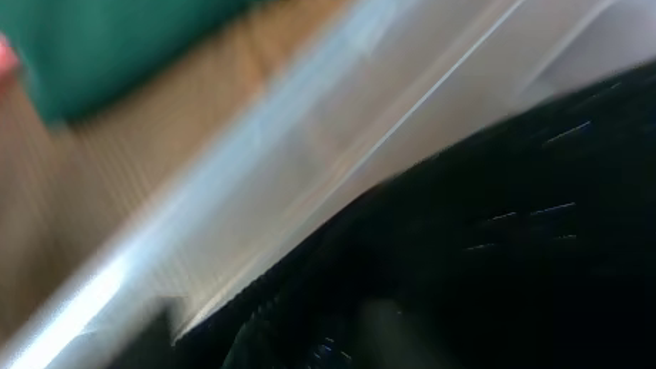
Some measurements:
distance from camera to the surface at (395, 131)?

approximately 8.9 inches

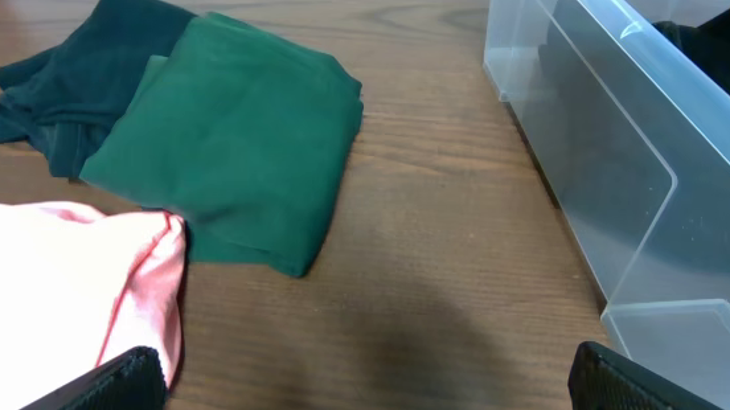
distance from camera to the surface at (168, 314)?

approximately 8.5 inches

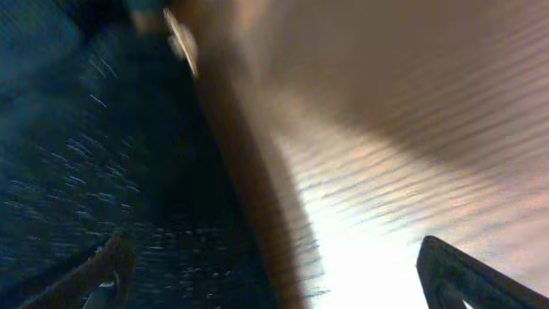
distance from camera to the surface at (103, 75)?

approximately 6.3 inches

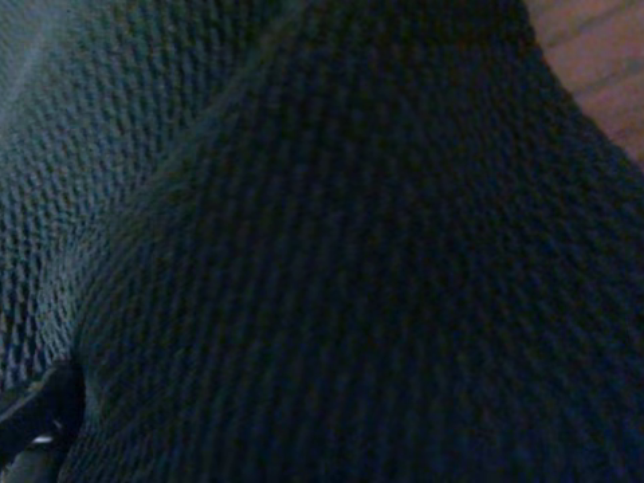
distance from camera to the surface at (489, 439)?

approximately 2.7 inches

